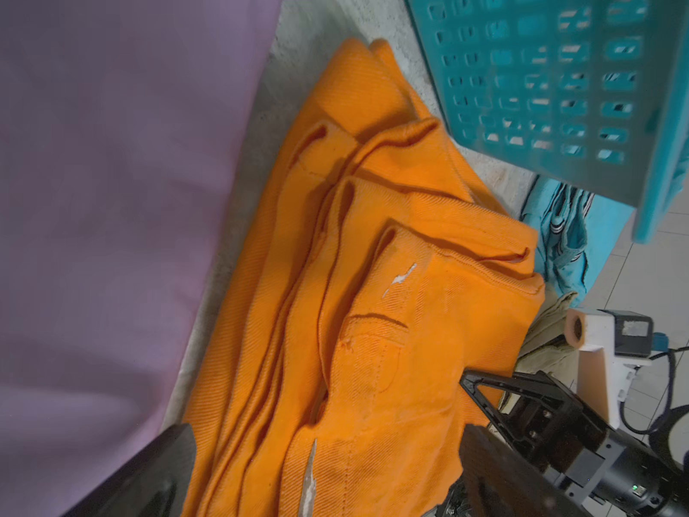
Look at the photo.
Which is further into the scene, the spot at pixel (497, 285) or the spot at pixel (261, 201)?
the spot at pixel (497, 285)
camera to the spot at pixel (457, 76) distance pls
14.1cm
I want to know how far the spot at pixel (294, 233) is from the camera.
11.2cm
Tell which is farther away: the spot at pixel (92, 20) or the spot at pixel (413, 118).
the spot at pixel (413, 118)
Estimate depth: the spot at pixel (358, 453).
16.3cm
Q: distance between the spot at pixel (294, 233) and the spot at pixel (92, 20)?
7.6cm
